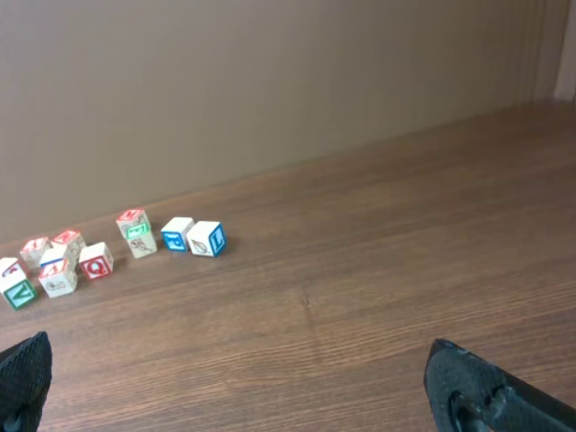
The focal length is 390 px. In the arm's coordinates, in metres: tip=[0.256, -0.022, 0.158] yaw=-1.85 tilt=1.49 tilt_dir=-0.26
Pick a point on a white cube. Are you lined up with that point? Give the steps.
White cube: pixel (207, 235)
Where the gripper would land if it went straight down: below the image
Offset right in the image ~ -0.073 m
Offset up in the image ~ 0.304 m
Image right, in the arm's axes = (cos(yaw), sin(yaw)) = (cos(-1.85), sin(-1.85)) = (-0.276, -0.961)
Image up, in the arm's axes = (-sin(yaw), cos(yaw)) = (0.961, -0.276)
Move = offset right * image right + offset up * image up = -0.073 * (-0.276, -0.961) + 0.304 * (0.961, -0.276) = (0.312, -0.014) m
New position = tip + move = (0.256, -0.022) + (0.312, -0.014) = (0.568, -0.036) m
Distance to move = sqrt(0.312**2 + (-0.014)**2) = 0.312 m
Lined up (within 0.02 m)? 0.312 >= 0.02, so no
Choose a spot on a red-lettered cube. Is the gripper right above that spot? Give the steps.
Red-lettered cube: pixel (96, 262)
Where the gripper would land if it went straight down: below the image
Offset right in the image ~ -0.212 m
Offset up in the image ~ 0.308 m
Image right, in the arm's axes = (cos(yaw), sin(yaw)) = (cos(-1.85), sin(-1.85)) = (-0.276, -0.961)
Image up, in the arm's axes = (-sin(yaw), cos(yaw)) = (0.961, -0.276)
Move = offset right * image right + offset up * image up = -0.212 * (-0.276, -0.961) + 0.308 * (0.961, -0.276) = (0.354, 0.119) m
New position = tip + move = (0.256, -0.022) + (0.354, 0.119) = (0.610, 0.097) m
Distance to move = sqrt(0.354**2 + 0.119**2) = 0.373 m
Lined up (within 0.02 m)? 0.373 >= 0.02, so no
